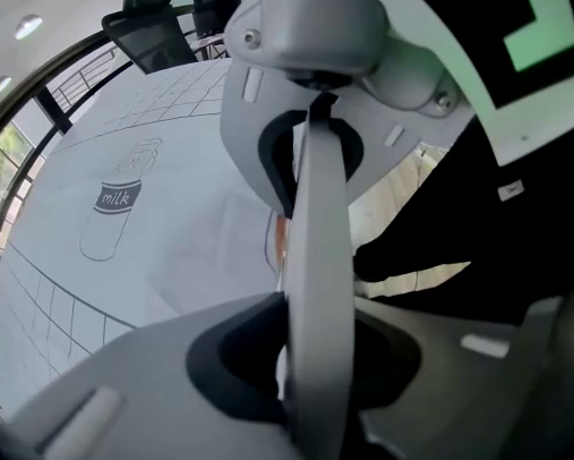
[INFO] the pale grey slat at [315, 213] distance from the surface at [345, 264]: 3 centimetres.
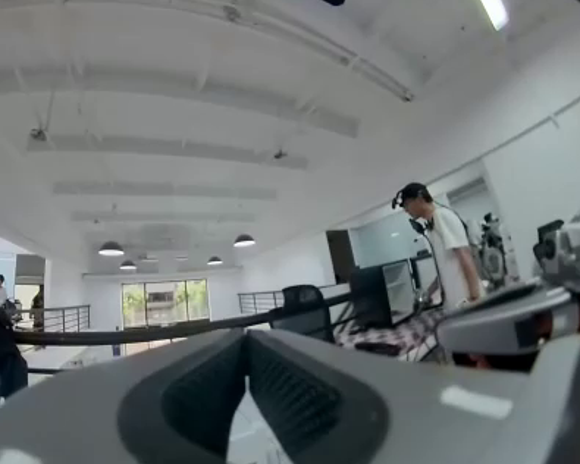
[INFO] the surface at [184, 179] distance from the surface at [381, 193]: 371 centimetres.
